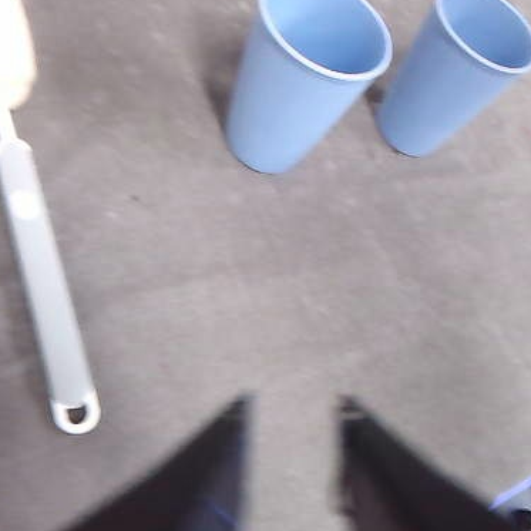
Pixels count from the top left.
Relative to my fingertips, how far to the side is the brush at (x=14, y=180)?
15.2 cm left.

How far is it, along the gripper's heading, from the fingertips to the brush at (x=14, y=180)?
Approximately 24.5 cm.

